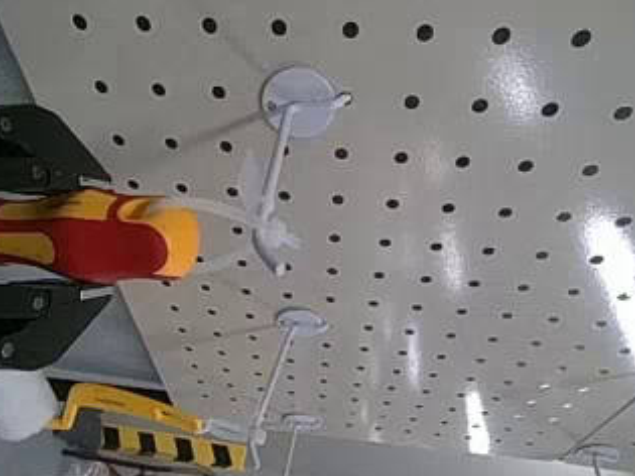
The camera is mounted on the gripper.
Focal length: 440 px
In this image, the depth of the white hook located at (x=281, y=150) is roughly seventeen centimetres.
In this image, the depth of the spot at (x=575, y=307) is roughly twenty-eight centimetres.
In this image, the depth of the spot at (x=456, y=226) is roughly twenty-four centimetres.
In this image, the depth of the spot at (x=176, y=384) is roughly forty-one centimetres.
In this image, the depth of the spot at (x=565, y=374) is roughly thirty-four centimetres.
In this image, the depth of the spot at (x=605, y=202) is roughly twenty-two centimetres.
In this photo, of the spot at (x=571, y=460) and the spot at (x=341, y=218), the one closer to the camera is the spot at (x=341, y=218).
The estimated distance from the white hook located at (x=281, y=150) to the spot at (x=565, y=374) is twenty-nine centimetres.
